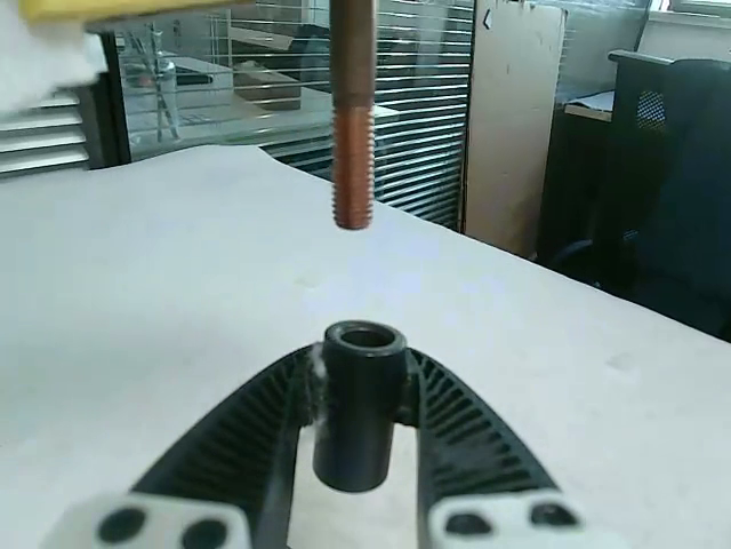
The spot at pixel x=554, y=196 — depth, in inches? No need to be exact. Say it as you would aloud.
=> Sixty-seven inches.
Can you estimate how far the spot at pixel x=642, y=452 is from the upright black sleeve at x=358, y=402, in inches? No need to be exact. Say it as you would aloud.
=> Ten inches.
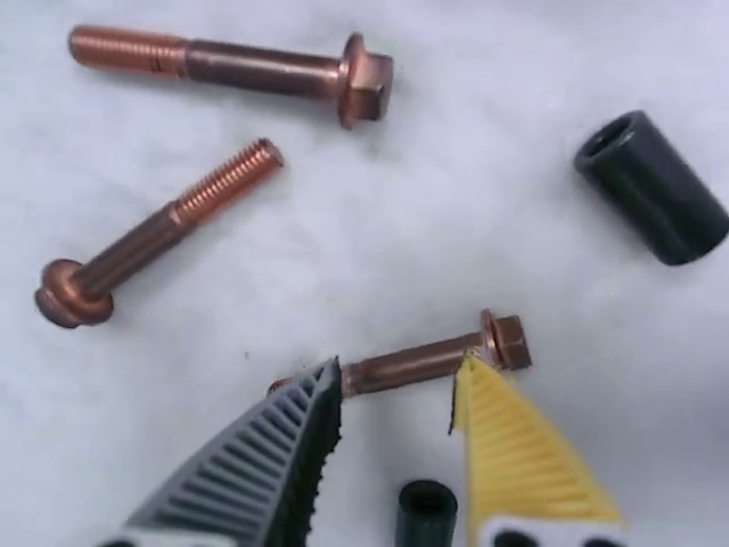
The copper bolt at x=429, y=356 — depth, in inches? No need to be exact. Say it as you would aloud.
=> Five inches.
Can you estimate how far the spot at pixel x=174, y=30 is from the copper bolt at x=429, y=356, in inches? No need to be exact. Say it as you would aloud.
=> Four inches.
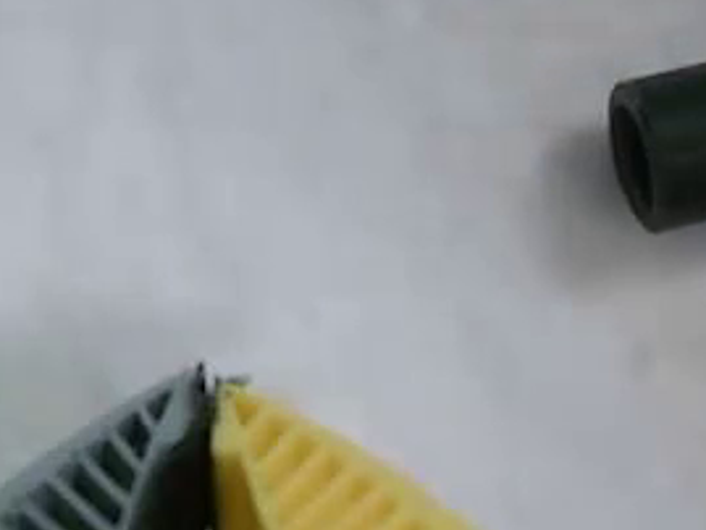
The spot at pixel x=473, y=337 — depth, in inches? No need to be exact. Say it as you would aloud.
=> Six inches.
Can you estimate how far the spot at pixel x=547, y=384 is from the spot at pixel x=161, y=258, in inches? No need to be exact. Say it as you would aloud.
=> Two inches.
